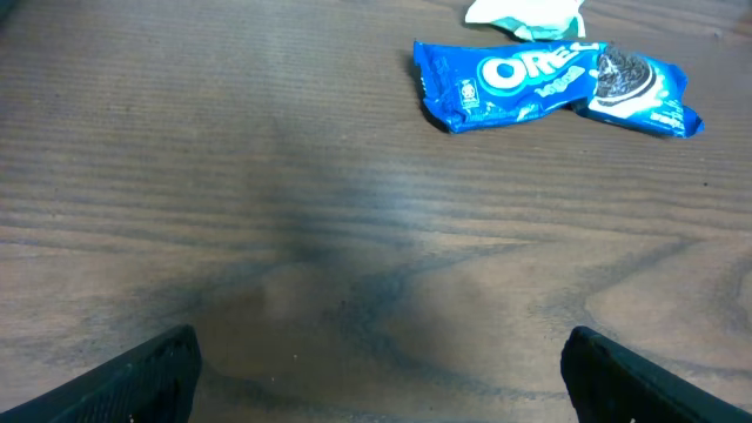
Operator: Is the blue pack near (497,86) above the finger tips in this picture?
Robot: yes
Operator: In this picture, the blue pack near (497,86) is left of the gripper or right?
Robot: right
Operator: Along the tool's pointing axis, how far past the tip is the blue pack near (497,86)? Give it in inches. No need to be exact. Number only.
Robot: 6
